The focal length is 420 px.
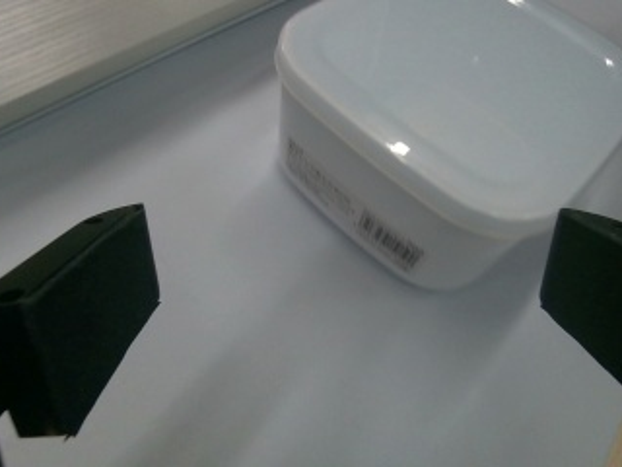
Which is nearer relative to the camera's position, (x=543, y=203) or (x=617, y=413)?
(x=543, y=203)

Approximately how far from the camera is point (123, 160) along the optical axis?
186 mm

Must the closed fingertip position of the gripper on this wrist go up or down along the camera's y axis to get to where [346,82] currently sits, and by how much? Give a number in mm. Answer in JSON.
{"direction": "up", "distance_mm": 49}

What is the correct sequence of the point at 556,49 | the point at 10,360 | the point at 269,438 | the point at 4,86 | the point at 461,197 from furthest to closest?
the point at 4,86
the point at 556,49
the point at 269,438
the point at 461,197
the point at 10,360

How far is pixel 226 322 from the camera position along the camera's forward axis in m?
0.156

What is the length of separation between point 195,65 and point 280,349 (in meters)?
0.156

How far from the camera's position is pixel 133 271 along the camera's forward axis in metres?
0.087

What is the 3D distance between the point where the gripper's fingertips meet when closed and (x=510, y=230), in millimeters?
44

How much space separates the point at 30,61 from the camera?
189 millimetres

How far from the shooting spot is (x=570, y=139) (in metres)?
0.135

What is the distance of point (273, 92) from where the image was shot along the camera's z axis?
0.725 ft

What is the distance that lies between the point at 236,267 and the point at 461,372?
0.095 m

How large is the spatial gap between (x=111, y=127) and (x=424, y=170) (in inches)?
5.84

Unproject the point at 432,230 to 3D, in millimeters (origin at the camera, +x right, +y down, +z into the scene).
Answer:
(39, -1, 135)

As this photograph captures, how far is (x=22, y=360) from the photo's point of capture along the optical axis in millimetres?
62

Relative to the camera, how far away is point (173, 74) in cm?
21.7

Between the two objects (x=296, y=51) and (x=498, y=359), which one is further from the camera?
(x=498, y=359)

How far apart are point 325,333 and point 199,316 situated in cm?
4.7

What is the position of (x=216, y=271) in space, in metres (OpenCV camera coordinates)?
(-0.037, 0.015, 0.166)

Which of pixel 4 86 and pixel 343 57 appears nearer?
pixel 343 57

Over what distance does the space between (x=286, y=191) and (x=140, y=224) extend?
0.347ft

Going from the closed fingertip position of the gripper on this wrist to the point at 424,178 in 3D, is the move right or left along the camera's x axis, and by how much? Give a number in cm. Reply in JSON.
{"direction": "right", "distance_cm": 2.0}

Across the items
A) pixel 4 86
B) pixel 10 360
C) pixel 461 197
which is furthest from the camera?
pixel 4 86

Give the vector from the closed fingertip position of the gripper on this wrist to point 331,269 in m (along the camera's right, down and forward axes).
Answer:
(-0.004, 0.013, 0.061)

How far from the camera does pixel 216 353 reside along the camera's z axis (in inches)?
5.90

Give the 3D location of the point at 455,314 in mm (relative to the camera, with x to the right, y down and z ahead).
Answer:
(59, 33, 170)
